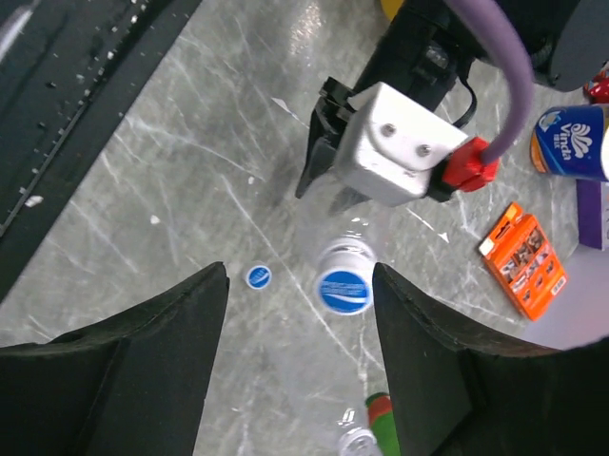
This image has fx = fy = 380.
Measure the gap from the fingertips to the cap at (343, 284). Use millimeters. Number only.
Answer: 36
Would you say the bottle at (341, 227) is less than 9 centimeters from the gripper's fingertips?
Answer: yes
